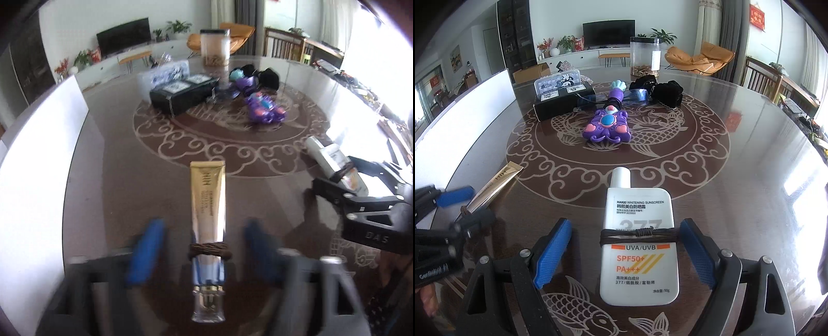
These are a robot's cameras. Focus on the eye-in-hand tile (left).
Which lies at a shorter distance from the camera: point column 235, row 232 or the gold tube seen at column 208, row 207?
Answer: Between the gold tube seen at column 208, row 207 and point column 235, row 232, the nearer to the camera turns out to be the gold tube seen at column 208, row 207.
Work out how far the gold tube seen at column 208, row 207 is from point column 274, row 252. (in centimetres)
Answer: The direct distance between the gold tube seen at column 208, row 207 and point column 274, row 252 works out to 4.9 cm.
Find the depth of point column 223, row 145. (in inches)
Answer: From where the picture was taken, point column 223, row 145 is about 7.0 in away.
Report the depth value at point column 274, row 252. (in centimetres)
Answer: Relative to the camera, point column 274, row 252 sits at a depth of 7.2 cm.
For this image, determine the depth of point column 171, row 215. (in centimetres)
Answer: The distance between the lens and point column 171, row 215 is 13.2 cm.
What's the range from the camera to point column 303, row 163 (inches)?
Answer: The estimated depth of point column 303, row 163 from the camera is 6.3 in.
